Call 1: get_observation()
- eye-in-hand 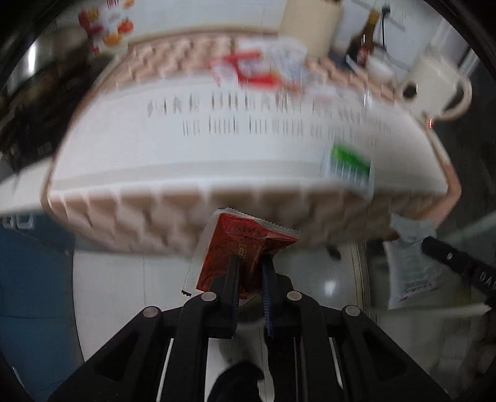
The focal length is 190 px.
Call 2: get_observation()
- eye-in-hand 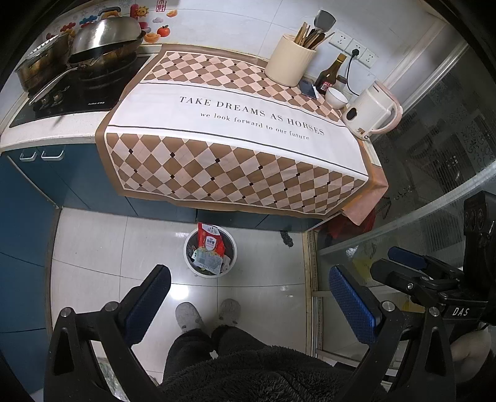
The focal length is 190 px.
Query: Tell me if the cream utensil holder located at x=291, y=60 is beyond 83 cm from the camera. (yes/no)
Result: no
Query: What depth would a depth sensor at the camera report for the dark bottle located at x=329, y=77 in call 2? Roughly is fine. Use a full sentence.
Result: The image puts the dark bottle located at x=329, y=77 in call 2 at a depth of 67 cm.
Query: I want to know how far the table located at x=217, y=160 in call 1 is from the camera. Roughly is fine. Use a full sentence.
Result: The table located at x=217, y=160 in call 1 lies at roughly 25 cm from the camera.
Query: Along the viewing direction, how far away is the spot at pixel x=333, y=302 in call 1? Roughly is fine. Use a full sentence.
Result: The estimated depth of the spot at pixel x=333, y=302 in call 1 from the camera is 95 cm.
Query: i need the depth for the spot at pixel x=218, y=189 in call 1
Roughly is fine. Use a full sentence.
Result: Seen from the camera, the spot at pixel x=218, y=189 in call 1 lies at a depth of 24 cm.
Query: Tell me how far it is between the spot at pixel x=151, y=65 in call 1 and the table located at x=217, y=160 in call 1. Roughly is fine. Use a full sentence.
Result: The actual distance between the spot at pixel x=151, y=65 in call 1 and the table located at x=217, y=160 in call 1 is close to 40 cm.
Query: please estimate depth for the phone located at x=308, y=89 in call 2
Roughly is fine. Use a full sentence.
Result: The depth of the phone located at x=308, y=89 in call 2 is 71 cm.
